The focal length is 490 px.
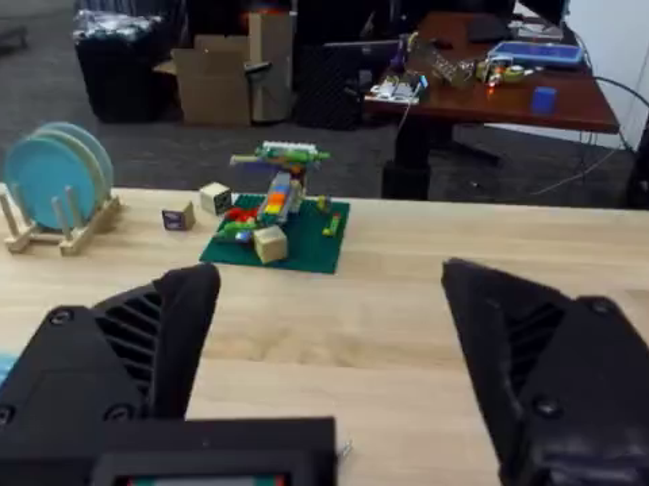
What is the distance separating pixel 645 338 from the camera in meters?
0.484

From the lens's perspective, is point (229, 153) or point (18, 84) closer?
point (229, 153)

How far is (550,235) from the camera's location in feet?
2.081

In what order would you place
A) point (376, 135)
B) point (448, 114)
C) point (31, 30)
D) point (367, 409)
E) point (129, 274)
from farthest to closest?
point (31, 30) > point (376, 135) > point (448, 114) > point (129, 274) > point (367, 409)

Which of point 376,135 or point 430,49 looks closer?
point 430,49

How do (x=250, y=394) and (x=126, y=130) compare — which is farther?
(x=126, y=130)

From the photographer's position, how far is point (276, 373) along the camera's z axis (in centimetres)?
44.5

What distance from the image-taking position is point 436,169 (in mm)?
2726

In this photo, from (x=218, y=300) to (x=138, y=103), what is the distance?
3.151 metres

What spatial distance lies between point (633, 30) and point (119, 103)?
308.0 centimetres

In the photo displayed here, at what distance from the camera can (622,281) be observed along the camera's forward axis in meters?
0.556

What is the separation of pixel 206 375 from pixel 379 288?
20.6cm

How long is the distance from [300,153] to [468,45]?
5.506ft

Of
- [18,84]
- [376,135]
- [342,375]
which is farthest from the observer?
[18,84]

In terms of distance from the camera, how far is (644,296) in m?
0.536

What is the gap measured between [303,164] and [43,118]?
142.62 inches

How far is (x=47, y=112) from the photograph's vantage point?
360.2 centimetres

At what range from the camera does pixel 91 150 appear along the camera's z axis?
61.5cm

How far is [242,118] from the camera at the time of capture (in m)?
3.318

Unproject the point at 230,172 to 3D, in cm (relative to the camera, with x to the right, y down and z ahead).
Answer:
(-52.4, -39.8, 276.2)

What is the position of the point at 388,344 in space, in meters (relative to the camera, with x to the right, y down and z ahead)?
(0.062, 0.098, 0.476)

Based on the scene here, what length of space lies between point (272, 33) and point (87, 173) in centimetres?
280.4

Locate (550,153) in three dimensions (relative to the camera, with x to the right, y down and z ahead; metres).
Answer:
(1.346, -0.536, 2.920)
